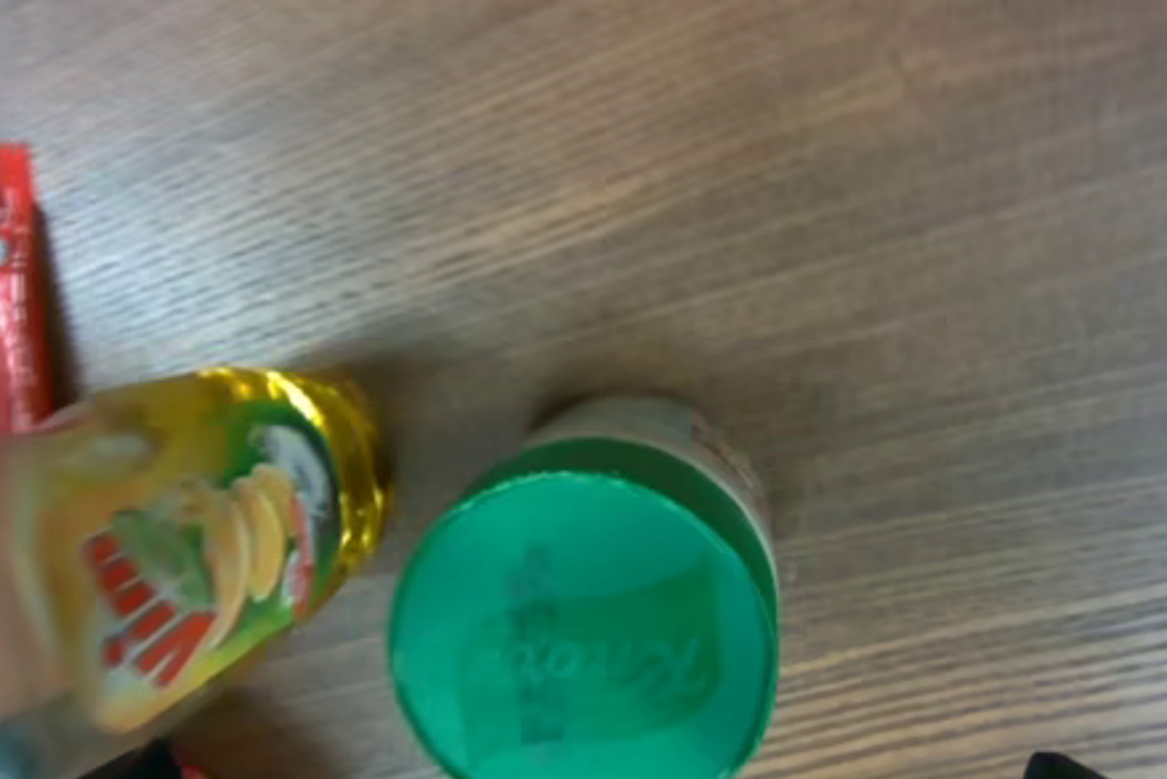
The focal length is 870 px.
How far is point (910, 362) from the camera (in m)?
0.201
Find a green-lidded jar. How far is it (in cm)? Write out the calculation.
Pixel: (586, 602)
Edge pixels: (470, 491), (743, 764)
Span in pixels = √((743 - 470)² + (764 - 491)²) = 386 px
Actual span ≈ 5.8 cm
Distance = focal length · actual span / span in pixels = 870 · 5.8 / 386 = 13.1 cm
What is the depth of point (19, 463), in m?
0.133
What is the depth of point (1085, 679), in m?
0.212
